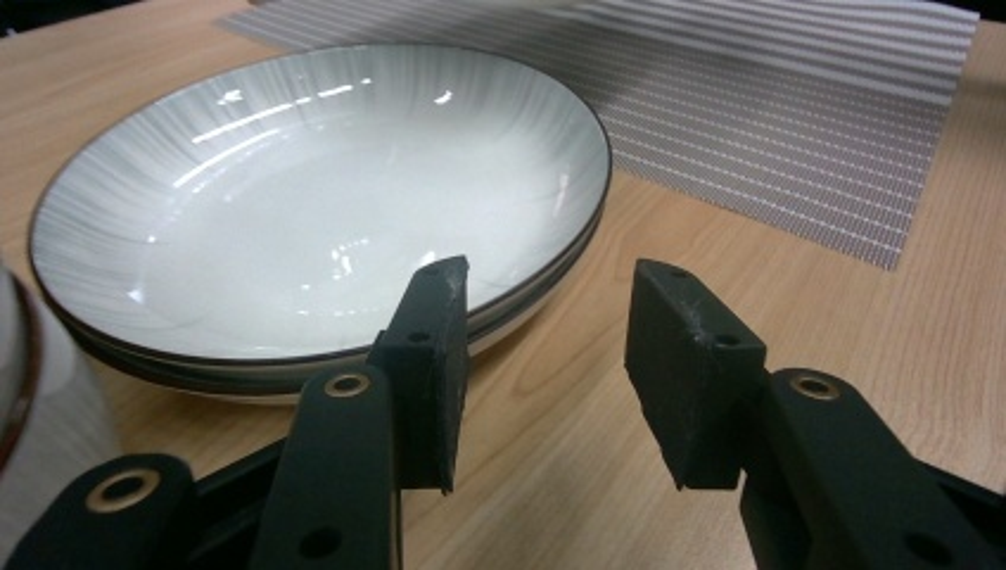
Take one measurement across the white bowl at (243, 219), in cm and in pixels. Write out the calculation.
Real size ≈ 16.9 cm
Opposite edges: (35, 275), (604, 132)
Size in pixels = √((604 - 35)² + (275 - 132)²) = 587 px
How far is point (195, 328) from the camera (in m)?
0.14
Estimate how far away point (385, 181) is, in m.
0.21
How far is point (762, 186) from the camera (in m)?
0.22
